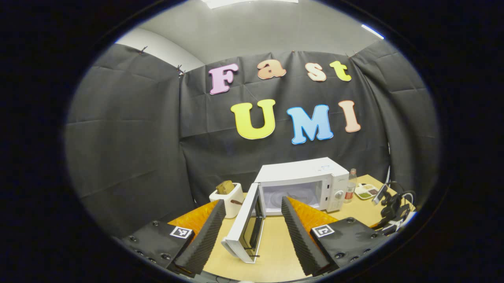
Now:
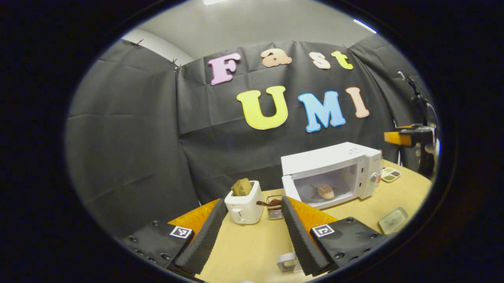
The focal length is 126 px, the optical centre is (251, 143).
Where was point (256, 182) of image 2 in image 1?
[238, 184]
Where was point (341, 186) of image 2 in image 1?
[310, 198]
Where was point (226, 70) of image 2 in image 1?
[224, 80]
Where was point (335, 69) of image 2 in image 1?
[330, 81]
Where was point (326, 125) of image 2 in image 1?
[312, 138]
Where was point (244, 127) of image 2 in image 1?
[236, 136]
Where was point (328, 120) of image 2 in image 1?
[314, 133]
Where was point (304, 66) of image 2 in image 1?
[298, 79]
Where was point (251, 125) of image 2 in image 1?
[241, 135]
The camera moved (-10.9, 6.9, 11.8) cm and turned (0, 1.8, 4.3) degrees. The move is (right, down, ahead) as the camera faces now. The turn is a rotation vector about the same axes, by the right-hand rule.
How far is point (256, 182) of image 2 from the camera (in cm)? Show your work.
Match in image 1: (238, 184)
Lens distortion: too large to triangulate
Depth ~ 62.2 cm
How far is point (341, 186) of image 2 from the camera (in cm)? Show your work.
Match in image 1: (310, 198)
Lens distortion: too large to triangulate
Depth ~ 49.0 cm
